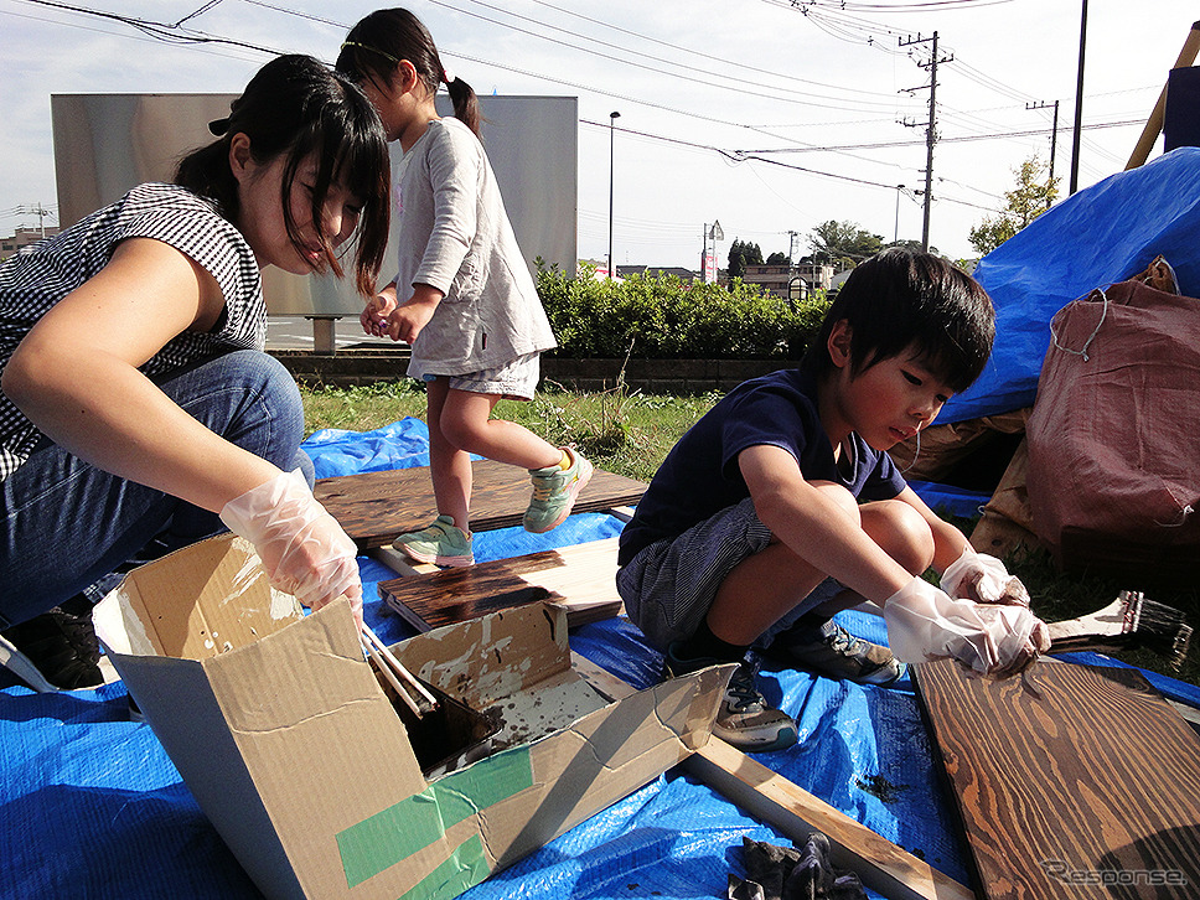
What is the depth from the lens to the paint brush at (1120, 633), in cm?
145.4
